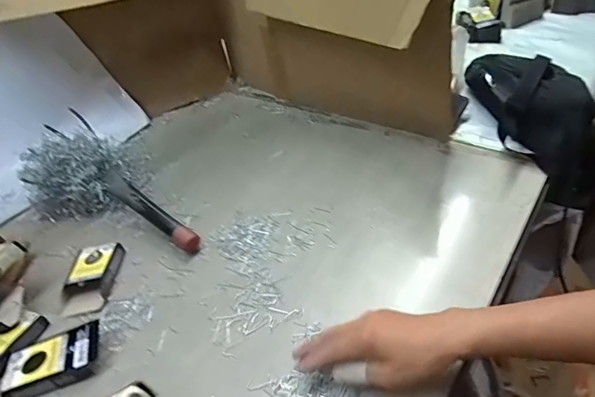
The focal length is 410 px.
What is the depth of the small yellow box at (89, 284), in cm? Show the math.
Edges: (104, 244), (76, 316)
Real size ≈ 10.0 cm
Size in pixels = sqrt((104 - 76)^2 + (316 - 244)^2) = 77 px
Depth = focal length * real size / size in pixels = 410 * 10.0 / 77 = 53.2 cm
